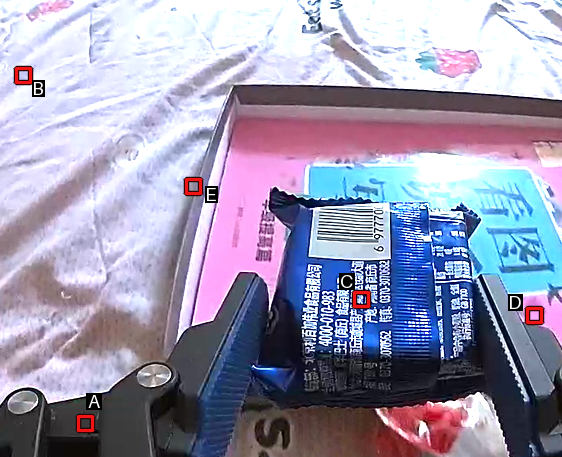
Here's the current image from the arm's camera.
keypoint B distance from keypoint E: 0.253 m
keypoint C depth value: 0.113 m
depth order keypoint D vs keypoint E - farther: Keypoint E
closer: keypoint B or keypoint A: Keypoint A
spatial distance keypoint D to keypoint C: 0.175 m
